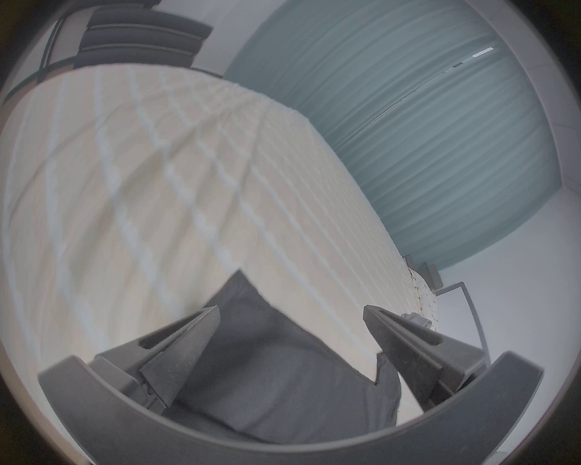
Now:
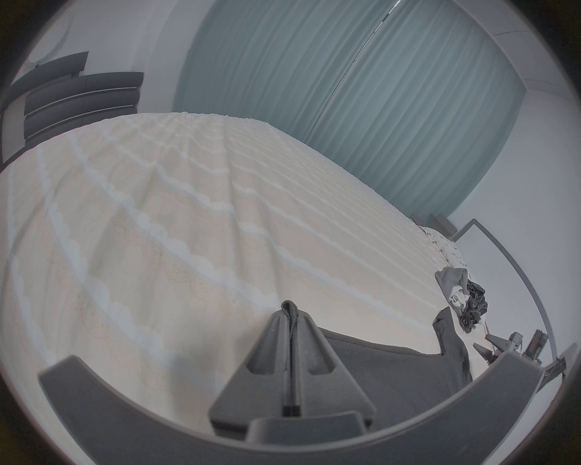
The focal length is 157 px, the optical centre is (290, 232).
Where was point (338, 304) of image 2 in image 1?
[295, 294]
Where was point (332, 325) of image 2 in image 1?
[283, 306]
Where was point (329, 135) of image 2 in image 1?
[359, 152]
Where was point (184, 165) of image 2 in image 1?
[217, 135]
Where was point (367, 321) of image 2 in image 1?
[314, 320]
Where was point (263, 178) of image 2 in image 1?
[279, 170]
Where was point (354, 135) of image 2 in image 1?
[382, 162]
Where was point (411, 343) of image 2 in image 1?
[347, 358]
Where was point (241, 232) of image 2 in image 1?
[242, 207]
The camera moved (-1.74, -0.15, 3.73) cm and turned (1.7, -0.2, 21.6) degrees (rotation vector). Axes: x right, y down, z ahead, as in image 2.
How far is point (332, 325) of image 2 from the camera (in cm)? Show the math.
Same point in image 1: (283, 306)
Lens distortion: too large to triangulate
Depth by eye ~ 15.2 cm
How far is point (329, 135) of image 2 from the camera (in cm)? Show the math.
Same point in image 1: (359, 152)
Lens distortion: too large to triangulate
Depth by eye ~ 123.1 cm
